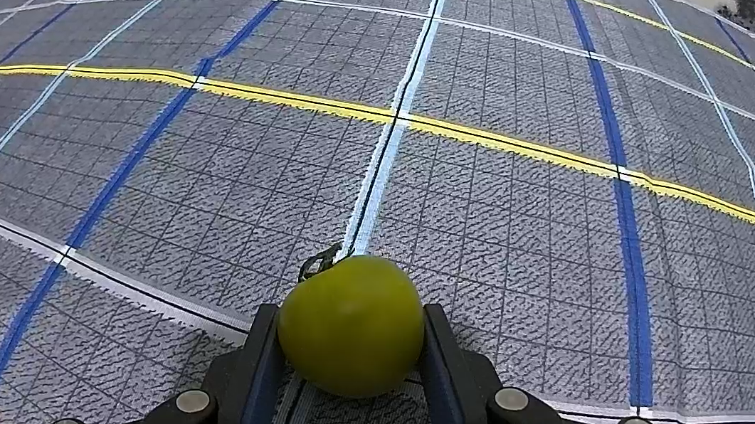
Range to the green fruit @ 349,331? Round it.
0.10 m
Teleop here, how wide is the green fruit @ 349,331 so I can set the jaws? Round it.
0.04 m
